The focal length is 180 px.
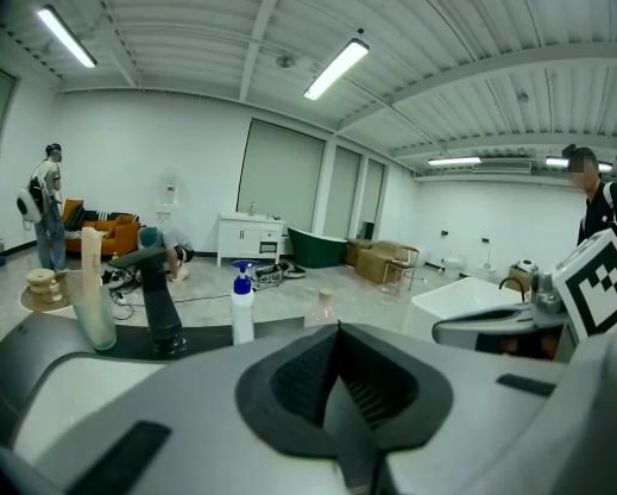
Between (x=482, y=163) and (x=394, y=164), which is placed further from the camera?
(x=394, y=164)

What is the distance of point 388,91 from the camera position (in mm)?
1713

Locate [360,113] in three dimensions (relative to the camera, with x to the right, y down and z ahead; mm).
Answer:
(775, -2140, 2342)

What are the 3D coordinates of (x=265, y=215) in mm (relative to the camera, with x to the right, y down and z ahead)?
(-750, -542, 3090)

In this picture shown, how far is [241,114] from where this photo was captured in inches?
97.99

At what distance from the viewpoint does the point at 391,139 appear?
10.007 ft

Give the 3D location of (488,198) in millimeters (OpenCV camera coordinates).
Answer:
(3953, -1077, 2723)

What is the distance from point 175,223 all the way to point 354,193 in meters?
3.417

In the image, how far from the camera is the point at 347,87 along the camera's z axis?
1.850 meters

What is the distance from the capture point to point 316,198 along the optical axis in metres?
3.432

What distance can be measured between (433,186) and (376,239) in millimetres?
2235

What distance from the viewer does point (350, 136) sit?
3036mm

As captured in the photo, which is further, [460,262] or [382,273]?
[460,262]

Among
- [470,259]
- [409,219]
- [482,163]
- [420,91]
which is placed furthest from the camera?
[409,219]

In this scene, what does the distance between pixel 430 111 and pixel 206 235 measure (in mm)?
3900

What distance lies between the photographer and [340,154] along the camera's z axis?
132.82 inches

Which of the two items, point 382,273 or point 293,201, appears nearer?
point 382,273

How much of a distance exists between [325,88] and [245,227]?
208.1 centimetres

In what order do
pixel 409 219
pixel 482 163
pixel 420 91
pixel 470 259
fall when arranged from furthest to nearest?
pixel 409 219 → pixel 470 259 → pixel 482 163 → pixel 420 91

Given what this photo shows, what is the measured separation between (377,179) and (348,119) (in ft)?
5.580

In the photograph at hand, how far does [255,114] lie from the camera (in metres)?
2.568

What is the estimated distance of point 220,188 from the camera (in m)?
2.674

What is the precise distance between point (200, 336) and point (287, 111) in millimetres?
3280
